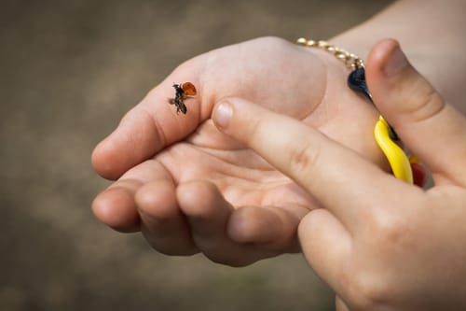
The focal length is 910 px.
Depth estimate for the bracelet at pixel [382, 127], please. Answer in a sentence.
From where the picture was taken, the bracelet at pixel [382, 127] is about 264 mm away.
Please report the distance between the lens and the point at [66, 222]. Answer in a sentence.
Judging by eye, the point at [66, 222] is 362 mm from the camera.
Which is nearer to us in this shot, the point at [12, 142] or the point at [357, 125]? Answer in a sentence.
From the camera's viewpoint, the closer of the point at [12, 142] and the point at [357, 125] is the point at [357, 125].
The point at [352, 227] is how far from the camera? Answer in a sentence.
In this image, the depth of the point at [352, 227] is roughly 216 mm.
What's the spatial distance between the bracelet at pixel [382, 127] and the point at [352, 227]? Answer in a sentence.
From the bracelet at pixel [382, 127] to the point at [352, 227] it is 56 mm.
